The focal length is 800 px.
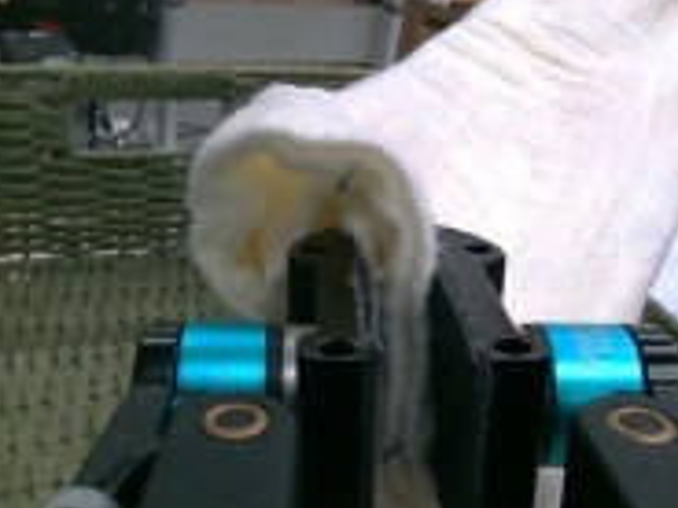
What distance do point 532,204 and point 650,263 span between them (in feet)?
0.099

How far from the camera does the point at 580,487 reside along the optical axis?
0.070m

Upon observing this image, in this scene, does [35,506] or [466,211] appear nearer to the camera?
[466,211]

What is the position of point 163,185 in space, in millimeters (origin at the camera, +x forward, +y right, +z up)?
(443, -98, 38)

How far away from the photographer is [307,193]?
111 millimetres

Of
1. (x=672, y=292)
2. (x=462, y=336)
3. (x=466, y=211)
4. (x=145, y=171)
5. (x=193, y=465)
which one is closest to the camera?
(x=193, y=465)

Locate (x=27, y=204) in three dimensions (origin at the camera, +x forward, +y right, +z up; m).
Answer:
(0.419, -0.166, 0.026)

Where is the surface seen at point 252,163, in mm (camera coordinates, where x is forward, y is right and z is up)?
(114, -12, 13)

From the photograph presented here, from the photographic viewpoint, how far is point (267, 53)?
2.032m

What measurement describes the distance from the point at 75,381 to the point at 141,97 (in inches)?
6.04

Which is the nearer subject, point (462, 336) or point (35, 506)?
point (462, 336)

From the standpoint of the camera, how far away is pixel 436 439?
0.309 feet

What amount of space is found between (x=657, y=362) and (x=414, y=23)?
8.314 feet

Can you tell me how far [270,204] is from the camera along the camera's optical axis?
0.379ft

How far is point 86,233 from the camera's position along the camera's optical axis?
438 millimetres

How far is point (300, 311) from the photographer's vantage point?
9.9cm

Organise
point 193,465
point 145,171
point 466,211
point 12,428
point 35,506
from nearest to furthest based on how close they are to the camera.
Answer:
point 193,465 < point 466,211 < point 35,506 < point 12,428 < point 145,171

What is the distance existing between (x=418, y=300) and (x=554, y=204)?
9.7 cm

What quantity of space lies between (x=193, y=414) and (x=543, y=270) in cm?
11.7

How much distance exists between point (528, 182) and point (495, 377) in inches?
4.61

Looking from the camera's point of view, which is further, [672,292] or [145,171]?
[672,292]

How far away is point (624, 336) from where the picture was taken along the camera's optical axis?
8.5 cm

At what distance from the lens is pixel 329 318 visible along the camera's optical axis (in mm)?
85
